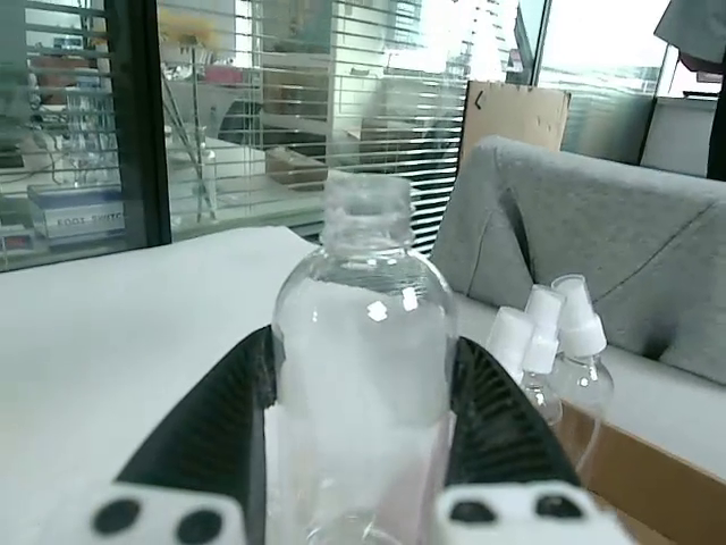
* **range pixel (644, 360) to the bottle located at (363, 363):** 47.9 centimeters
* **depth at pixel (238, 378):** 11.0 centimeters
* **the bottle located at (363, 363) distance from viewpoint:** 12.0 centimeters
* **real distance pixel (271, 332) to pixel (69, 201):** 61.8 centimeters
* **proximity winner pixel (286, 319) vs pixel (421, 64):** pixel (286, 319)
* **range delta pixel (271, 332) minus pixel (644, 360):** -38.0 centimeters
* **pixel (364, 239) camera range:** 11.9 centimeters
